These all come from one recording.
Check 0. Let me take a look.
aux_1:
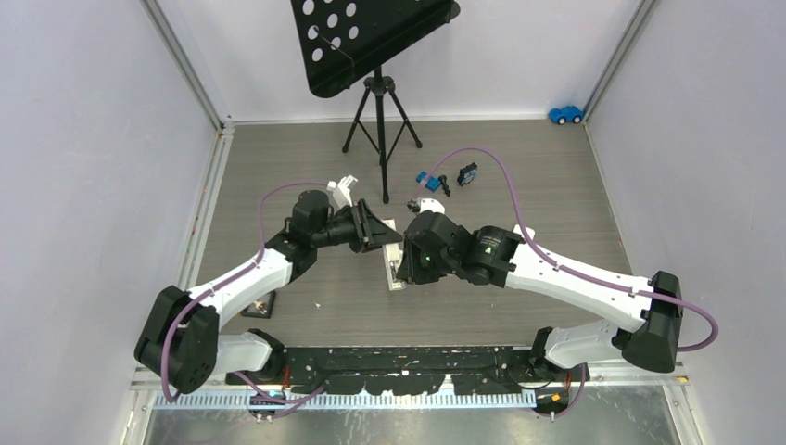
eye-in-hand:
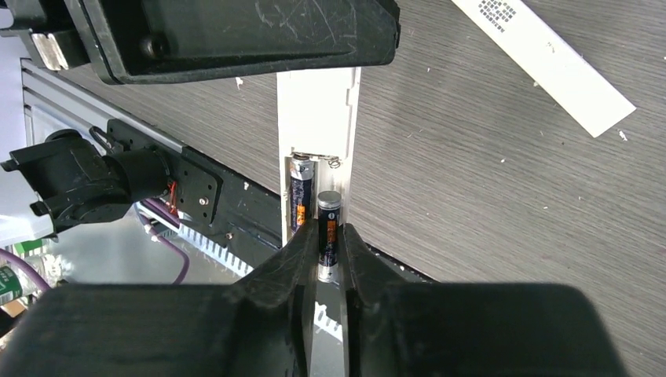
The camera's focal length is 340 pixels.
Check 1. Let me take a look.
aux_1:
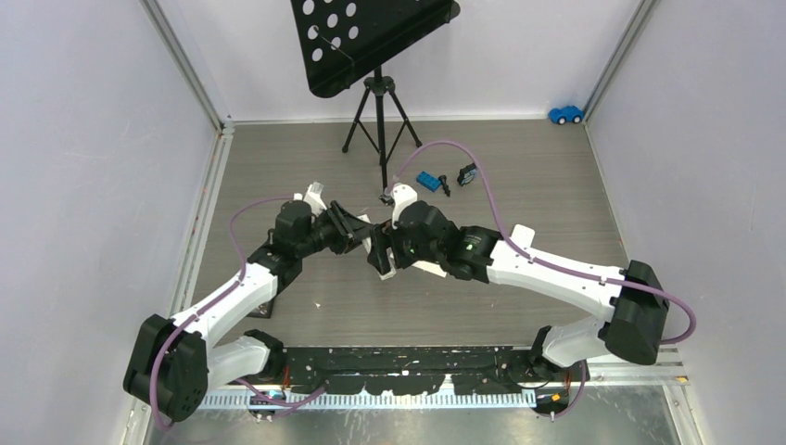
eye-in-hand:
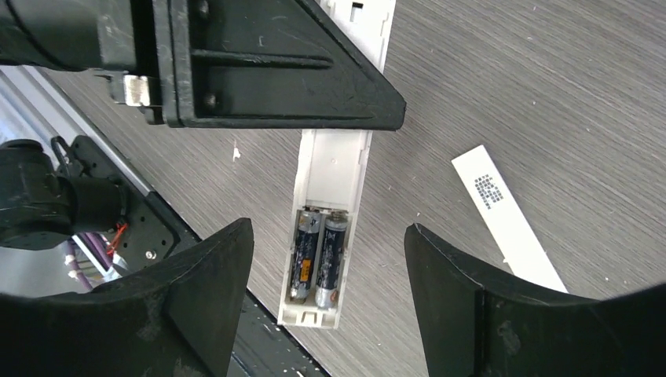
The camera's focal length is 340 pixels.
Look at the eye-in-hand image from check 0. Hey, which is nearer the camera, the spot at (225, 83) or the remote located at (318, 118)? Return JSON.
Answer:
{"answer": "remote located at (318, 118)"}
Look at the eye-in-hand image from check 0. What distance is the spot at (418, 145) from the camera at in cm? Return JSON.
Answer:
{"answer_cm": 29.7}
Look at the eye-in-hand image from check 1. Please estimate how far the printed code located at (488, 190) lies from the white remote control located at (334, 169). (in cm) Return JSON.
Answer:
{"answer_cm": 19.0}
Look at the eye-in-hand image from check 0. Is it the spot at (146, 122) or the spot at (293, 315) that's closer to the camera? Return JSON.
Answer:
{"answer": "spot at (293, 315)"}
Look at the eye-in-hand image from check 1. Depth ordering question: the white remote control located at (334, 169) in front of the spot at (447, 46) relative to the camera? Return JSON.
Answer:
{"answer": true}
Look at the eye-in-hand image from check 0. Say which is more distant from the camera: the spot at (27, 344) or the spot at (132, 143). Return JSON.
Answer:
{"answer": "spot at (132, 143)"}
